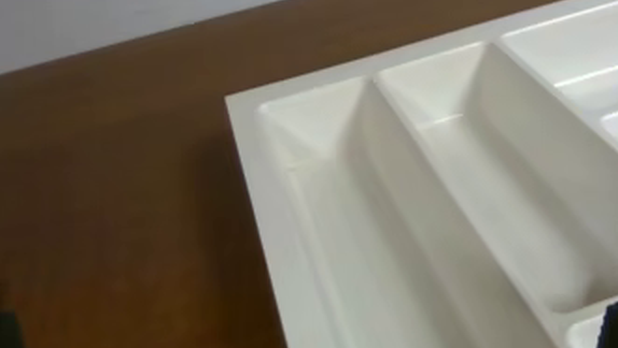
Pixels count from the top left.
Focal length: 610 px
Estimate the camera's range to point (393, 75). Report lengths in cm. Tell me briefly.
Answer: In this image, the depth of point (393, 75) is roughly 37.7cm.
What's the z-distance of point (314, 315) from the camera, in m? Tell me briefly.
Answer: Looking through the camera, point (314, 315) is about 0.246m away.
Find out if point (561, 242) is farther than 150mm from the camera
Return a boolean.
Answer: true
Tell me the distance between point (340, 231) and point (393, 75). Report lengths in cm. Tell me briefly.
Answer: The actual distance between point (340, 231) and point (393, 75) is close to 10.5cm.
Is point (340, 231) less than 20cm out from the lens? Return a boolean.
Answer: false
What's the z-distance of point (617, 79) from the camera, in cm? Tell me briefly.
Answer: Looking through the camera, point (617, 79) is about 40.5cm away.
